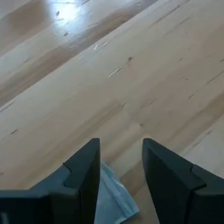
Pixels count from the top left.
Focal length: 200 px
### How far back from the lens is the white flat packet at (113, 198)? Use a full sentence.
Seen from the camera, the white flat packet at (113, 198) lies at a depth of 101 mm.

### How far is the white flat packet at (113, 198) laterally from where the fingertips are? Use a full sentence.
For the fingers to line up with the white flat packet at (113, 198), the hand should shift 6 mm to the left.

### how far is the white flat packet at (113, 198) off the gripper line vertically in the hand cam
Use a full sentence.
According to the wrist camera, the white flat packet at (113, 198) sits relative to the claw's center line at 20 mm down.

